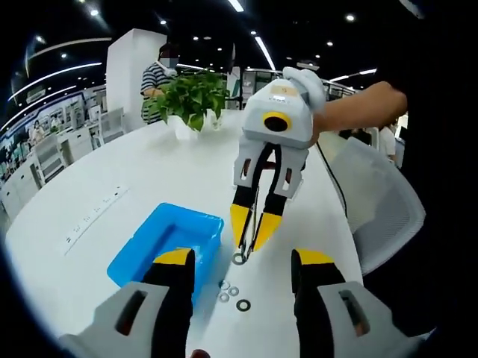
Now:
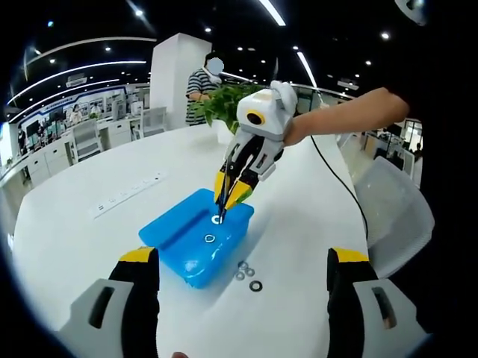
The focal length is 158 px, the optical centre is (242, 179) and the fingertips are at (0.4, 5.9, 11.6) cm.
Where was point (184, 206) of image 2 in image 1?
[150, 226]
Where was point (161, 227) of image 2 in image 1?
[130, 255]
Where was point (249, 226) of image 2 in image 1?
[222, 239]
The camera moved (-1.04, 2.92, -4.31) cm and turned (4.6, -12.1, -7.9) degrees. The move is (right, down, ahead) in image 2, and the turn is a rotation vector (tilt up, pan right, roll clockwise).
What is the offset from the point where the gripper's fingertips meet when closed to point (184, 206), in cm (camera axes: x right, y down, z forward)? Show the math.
In image 1: (150, 226)
Lens distortion: too large to triangulate
Depth ≈ 27.8 cm
Right of the camera ≈ -10.7 cm
Down from the camera ≈ 5.2 cm
Offset = (right, down, depth) - fingertips = (-10.7, 5.2, 27.8) - (0.4, 5.9, 11.6) = (-11.1, -0.7, 16.2) cm
Between the fingers? no
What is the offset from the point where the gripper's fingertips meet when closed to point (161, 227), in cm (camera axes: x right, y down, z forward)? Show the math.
In image 1: (130, 255)
Lens distortion: too large to triangulate
Depth ≈ 23.3 cm
Right of the camera ≈ -13.6 cm
Down from the camera ≈ 8.2 cm
Offset = (right, down, depth) - fingertips = (-13.6, 8.2, 23.3) - (0.4, 5.9, 11.6) = (-14.0, 2.3, 11.7) cm
Between the fingers? no
